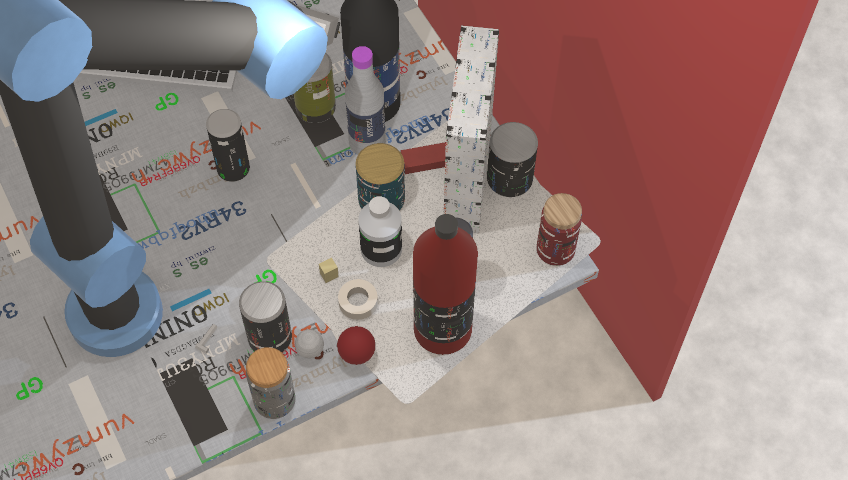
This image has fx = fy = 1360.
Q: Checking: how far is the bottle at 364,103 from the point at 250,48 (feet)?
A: 1.5
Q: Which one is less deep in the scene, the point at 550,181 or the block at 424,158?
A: block at 424,158
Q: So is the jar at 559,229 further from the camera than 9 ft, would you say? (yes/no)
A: No.
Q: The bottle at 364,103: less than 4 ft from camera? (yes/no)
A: No.
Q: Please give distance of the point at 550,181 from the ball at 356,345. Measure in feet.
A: 3.1
